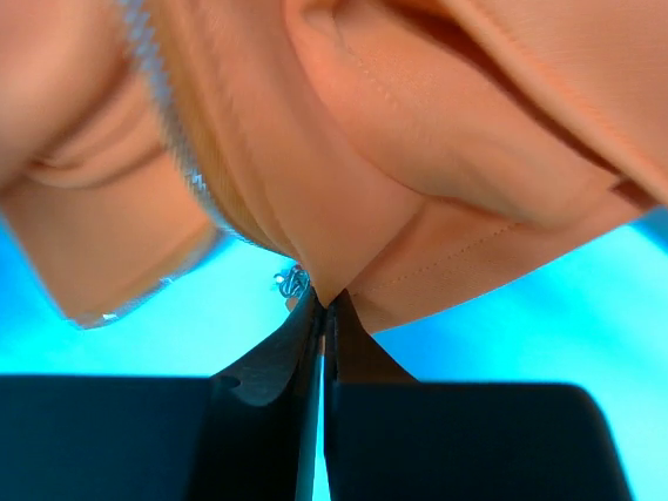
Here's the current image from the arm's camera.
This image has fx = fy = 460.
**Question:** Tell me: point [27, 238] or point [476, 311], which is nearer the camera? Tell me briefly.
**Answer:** That would be point [476, 311].

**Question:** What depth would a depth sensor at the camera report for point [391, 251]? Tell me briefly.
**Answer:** Its depth is about 17.2 centimeters.

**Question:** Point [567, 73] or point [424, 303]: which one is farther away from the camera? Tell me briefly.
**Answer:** Point [424, 303] is deeper.

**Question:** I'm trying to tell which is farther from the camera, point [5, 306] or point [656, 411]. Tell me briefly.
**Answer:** Point [5, 306], I'd say.

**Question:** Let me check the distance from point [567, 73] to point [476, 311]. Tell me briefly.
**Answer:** Around 9.2 centimeters.

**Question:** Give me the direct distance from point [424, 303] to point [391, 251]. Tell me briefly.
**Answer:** It's about 2.6 centimeters.

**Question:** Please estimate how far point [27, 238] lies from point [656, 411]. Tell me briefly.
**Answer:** It's about 30.1 centimeters.

